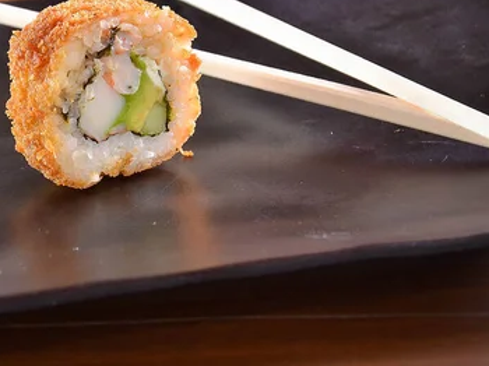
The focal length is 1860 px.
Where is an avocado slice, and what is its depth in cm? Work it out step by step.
Location: (144, 98)
Opposite edges: (140, 133), (150, 59)
Span in the image = sqrt((150 - 140)^2 + (133 - 59)^2) = 75 px
True span ≈ 1.6 cm
Distance = focal length * true span / span in the image = 1860 * 1.6 / 75 = 39.7 cm
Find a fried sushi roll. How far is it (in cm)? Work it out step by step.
Location: (102, 88)
Opposite edges: (16, 147), (193, 28)
Span in the image = sqrt((193 - 16)^2 + (147 - 28)^2) = 213 px
True span ≈ 4.4 cm
Distance = focal length * true span / span in the image = 1860 * 4.4 / 213 = 38.4 cm
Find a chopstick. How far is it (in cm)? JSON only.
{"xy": [211, 60], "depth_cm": 40.8}
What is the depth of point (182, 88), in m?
0.387
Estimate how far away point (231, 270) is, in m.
0.338
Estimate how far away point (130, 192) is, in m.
0.380
